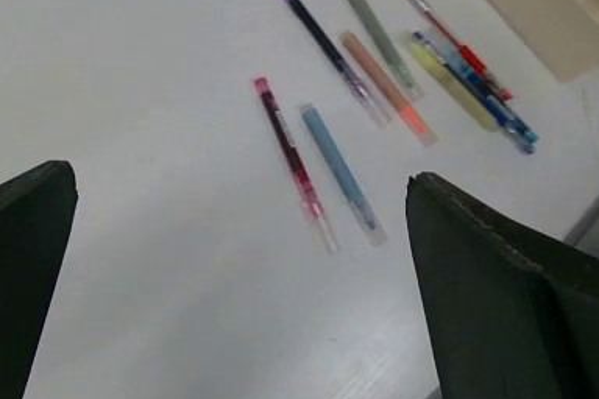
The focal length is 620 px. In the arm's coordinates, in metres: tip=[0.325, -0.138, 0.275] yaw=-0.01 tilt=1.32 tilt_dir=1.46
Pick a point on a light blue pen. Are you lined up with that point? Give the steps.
Light blue pen: pixel (312, 119)
Going straight down, the gripper lands at: (96, 303)
Gap right in the picture ≈ 0.144 m
Gap up in the picture ≈ 0.142 m
Picture right, in the arm's axes = (cos(yaw), sin(yaw)) = (cos(-0.01), sin(-0.01)) = (1.000, -0.010)
Picture up, in the arm's axes = (-sin(yaw), cos(yaw)) = (0.010, 1.000)
Move = gap right × picture right + gap up × picture up = 0.144 × (1.000, -0.010) + 0.142 × (0.010, 1.000) = (0.145, 0.141) m
New position = tip + move = (0.325, -0.138) + (0.145, 0.141) = (0.470, 0.003) m
Length of the move = √(0.145² + 0.141²) = 0.202 m
Lined up (within 0.02 m)? 0.202 ≥ 0.02, so no
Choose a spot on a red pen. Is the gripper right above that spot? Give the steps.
Red pen: pixel (312, 204)
Going straight down, the gripper lands at: (96, 303)
Gap right in the picture ≈ 0.144 m
Gap up in the picture ≈ 0.076 m
Picture right, in the arm's axes = (cos(yaw), sin(yaw)) = (cos(-0.01), sin(-0.01)) = (1.000, -0.010)
Picture up, in the arm's axes = (-sin(yaw), cos(yaw)) = (0.010, 1.000)
Move = gap right × picture right + gap up × picture up = 0.144 × (1.000, -0.010) + 0.076 × (0.010, 1.000) = (0.145, 0.075) m
New position = tip + move = (0.325, -0.138) + (0.145, 0.075) = (0.470, -0.063) m
Length of the move = √(0.145² + 0.075²) = 0.163 m
Lined up (within 0.02 m)? 0.163 ≥ 0.02, so no
